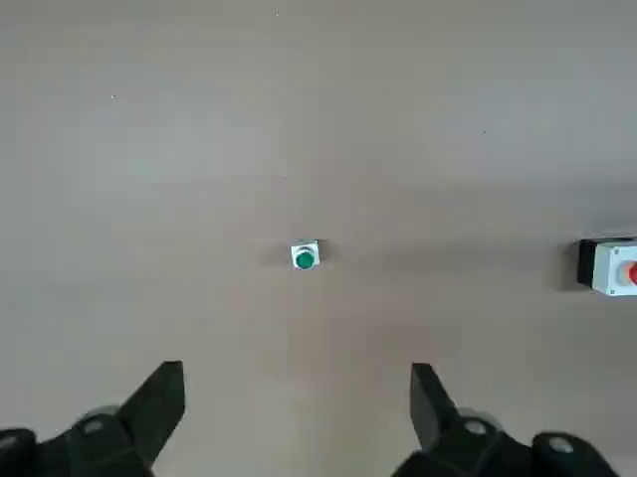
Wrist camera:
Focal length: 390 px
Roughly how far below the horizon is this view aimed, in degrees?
80 deg
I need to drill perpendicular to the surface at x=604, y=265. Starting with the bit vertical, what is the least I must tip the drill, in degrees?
87 deg
